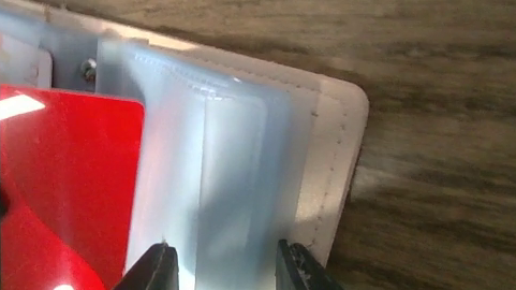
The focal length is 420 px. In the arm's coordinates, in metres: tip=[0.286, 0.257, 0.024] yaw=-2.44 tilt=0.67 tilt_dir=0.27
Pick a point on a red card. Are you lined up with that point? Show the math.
Red card: at (61, 183)
Where the gripper would land if it went straight down: (238, 261)
Offset right in the image ~ -0.049 m
Offset up in the image ~ 0.014 m
Image right, in the arm's axes = (cos(yaw), sin(yaw)) = (cos(-2.44), sin(-2.44)) = (-0.764, -0.645)
Image up, in the arm's axes = (-sin(yaw), cos(yaw)) = (0.645, -0.764)
Move = offset right * image right + offset up * image up = -0.049 * (-0.764, -0.645) + 0.014 * (0.645, -0.764) = (0.046, 0.021) m
New position = tip + move = (0.286, 0.257) + (0.046, 0.021) = (0.332, 0.278) m
Length of the move = sqrt(0.046**2 + 0.021**2) = 0.051 m
Lined up (within 0.02 m)? 0.051 >= 0.02, so no
